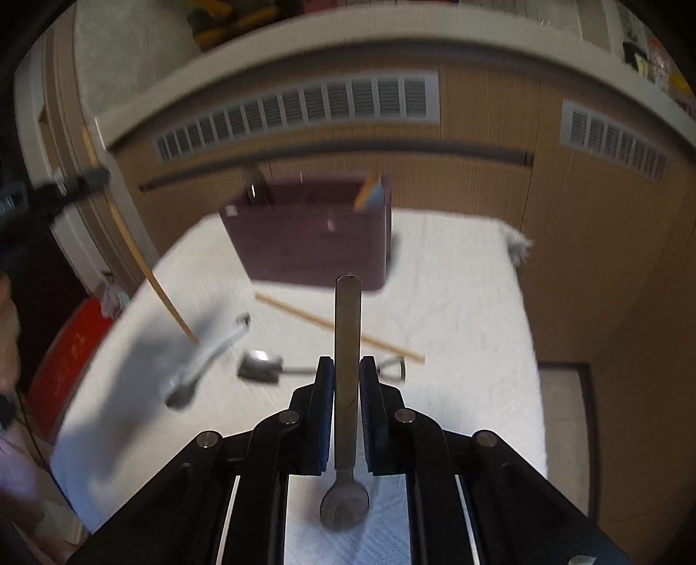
i need the depth for pixel (124, 342)
(Unit: mm)
281 millimeters.
Let me know the depth of pixel (280, 290). (Unit: mm)
315 millimeters.
From the camera's point of view, which is nearer: pixel (422, 159) or pixel (205, 440)?
Pixel (205, 440).
Work out whether pixel (473, 383) or pixel (330, 182) is the more distant one.
Pixel (330, 182).
Not the pixel distance, the real one: how far is pixel (280, 290) from pixel (205, 440), in mm?
260 millimeters.
Find the distance between pixel (181, 114) and the camera. (Unit: mm)
363 millimeters.
